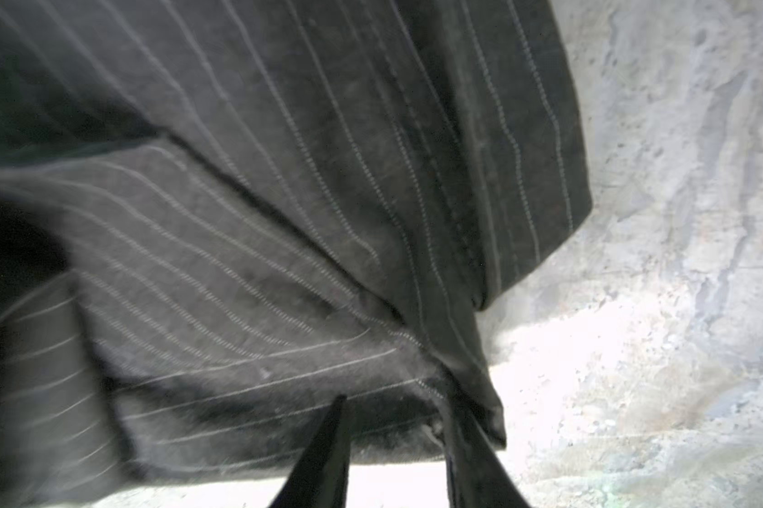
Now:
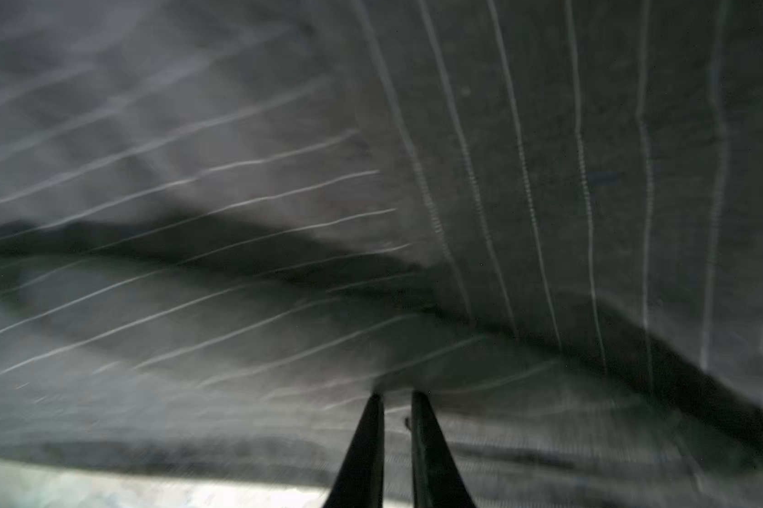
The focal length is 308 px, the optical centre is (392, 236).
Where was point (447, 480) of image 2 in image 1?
on the gripper
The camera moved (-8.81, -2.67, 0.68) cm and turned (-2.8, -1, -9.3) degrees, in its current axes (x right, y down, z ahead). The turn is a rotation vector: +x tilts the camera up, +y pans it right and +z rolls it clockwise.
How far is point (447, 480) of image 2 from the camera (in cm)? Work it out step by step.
In image 1: it moves with the camera, so can't triangulate
Depth by eye ≈ 6.2 cm
